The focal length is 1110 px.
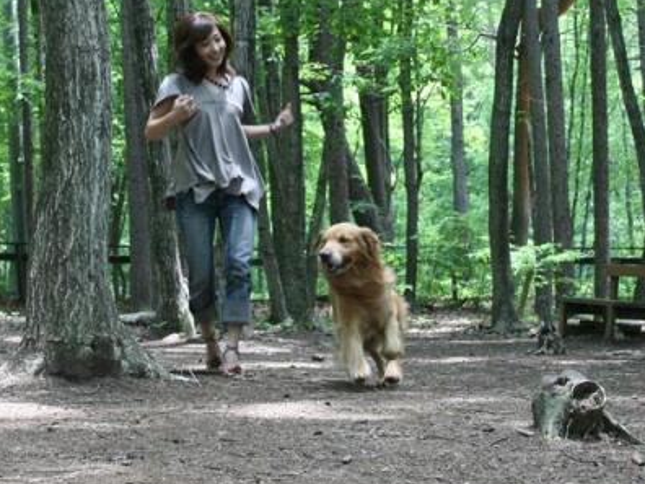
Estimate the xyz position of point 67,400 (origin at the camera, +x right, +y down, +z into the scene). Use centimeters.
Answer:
(-123, 76, 539)

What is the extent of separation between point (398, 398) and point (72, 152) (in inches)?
87.4

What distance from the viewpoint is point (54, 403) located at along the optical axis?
208 inches

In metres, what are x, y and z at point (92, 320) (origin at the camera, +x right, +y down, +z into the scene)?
(-1.19, 0.40, 5.75)

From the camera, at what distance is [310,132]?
2464 cm

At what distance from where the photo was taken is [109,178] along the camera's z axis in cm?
594

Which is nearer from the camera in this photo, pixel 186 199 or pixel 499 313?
pixel 186 199

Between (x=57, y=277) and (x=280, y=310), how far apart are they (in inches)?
301

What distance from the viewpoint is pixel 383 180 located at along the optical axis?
20.1 metres

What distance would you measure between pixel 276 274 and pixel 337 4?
326 centimetres

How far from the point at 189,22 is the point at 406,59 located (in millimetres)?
7714

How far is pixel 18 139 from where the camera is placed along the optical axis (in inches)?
830

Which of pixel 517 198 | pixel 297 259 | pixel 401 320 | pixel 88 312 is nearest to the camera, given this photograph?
pixel 88 312

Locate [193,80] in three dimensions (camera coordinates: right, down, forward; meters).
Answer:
(-0.75, -0.94, 6.47)

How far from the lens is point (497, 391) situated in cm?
678

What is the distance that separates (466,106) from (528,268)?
85.2ft

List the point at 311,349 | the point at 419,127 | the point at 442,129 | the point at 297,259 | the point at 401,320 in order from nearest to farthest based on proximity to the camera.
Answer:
the point at 401,320 → the point at 311,349 → the point at 297,259 → the point at 419,127 → the point at 442,129

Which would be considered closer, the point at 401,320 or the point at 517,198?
the point at 401,320

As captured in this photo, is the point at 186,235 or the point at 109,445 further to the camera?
the point at 186,235

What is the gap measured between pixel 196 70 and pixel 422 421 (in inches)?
99.0

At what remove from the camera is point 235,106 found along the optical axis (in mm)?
6504

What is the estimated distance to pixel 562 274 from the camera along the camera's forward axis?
47.9 feet

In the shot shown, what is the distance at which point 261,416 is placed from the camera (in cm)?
519
